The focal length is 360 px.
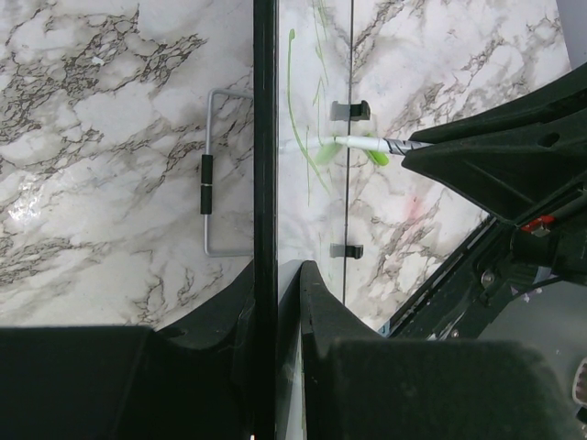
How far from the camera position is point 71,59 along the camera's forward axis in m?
0.272

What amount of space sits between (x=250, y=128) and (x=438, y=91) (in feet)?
0.876

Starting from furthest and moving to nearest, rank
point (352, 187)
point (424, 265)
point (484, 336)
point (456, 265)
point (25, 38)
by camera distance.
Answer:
point (484, 336)
point (456, 265)
point (424, 265)
point (352, 187)
point (25, 38)

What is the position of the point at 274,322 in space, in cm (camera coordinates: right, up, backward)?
(-0.6, -2.6, -9.6)

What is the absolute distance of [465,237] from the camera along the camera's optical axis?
20.29 inches

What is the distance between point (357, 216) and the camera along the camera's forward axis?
41.8 centimetres

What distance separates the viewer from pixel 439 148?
217 mm

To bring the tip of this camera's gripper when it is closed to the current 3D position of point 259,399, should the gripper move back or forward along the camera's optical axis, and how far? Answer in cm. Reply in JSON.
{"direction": "back", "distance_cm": 5.4}

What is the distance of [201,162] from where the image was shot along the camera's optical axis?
326mm

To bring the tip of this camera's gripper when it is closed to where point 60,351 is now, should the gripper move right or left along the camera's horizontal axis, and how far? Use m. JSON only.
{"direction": "left", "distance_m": 0.016}

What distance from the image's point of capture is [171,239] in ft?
1.052

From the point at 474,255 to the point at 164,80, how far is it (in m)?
0.465

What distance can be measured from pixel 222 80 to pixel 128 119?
0.296ft

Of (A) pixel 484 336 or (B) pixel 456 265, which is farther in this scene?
(A) pixel 484 336

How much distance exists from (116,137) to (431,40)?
0.386 meters

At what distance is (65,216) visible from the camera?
28.1 centimetres

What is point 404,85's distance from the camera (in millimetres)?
432

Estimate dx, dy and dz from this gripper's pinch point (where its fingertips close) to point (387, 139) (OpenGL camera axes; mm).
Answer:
(67, 74, -86)

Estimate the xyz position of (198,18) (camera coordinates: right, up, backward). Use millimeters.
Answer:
(-85, 180, -312)

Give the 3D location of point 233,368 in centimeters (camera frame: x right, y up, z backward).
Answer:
(-1.2, -2.9, -7.1)

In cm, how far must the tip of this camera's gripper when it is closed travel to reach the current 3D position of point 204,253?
20.3

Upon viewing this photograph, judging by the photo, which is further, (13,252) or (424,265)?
(424,265)

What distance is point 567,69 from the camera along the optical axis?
595mm

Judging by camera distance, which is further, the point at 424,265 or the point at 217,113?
the point at 424,265

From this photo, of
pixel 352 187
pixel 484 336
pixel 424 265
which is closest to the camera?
pixel 352 187

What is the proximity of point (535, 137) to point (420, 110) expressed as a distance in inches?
11.15

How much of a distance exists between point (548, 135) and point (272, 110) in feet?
0.539
